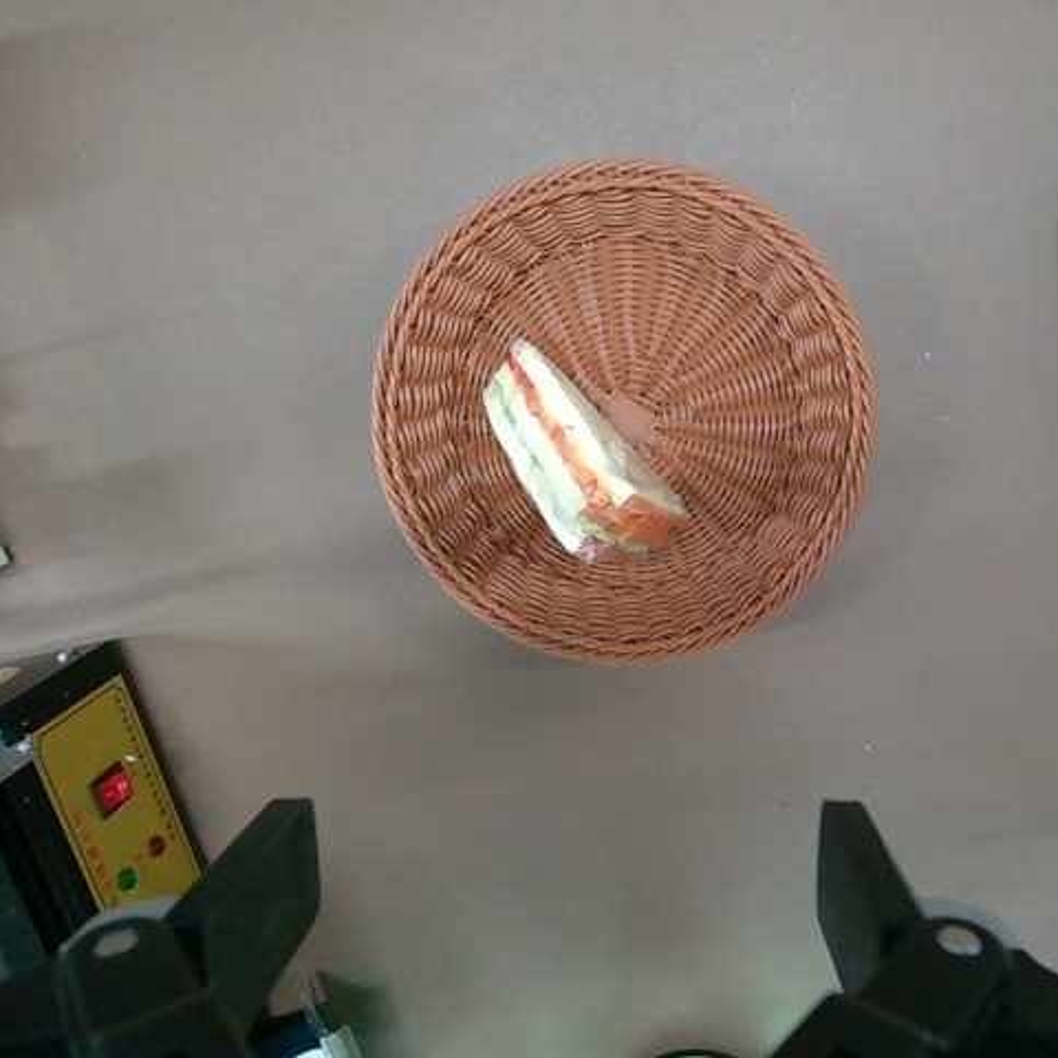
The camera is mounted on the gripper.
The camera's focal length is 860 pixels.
If a robot asked for the item further right, in the camera's view, chose wrongly, which did it take, the yellow panel at pixel <111, 801> or the sandwich at pixel <578, 457>? the yellow panel
If someone at the camera is told to take the leftmost of the two, which do they pick, the sandwich at pixel <578, 457> or the yellow panel at pixel <111, 801>? the yellow panel
Which is nearer to bumping into the top border of the picture: the sandwich at pixel <578, 457> or the yellow panel at pixel <111, 801>? the sandwich
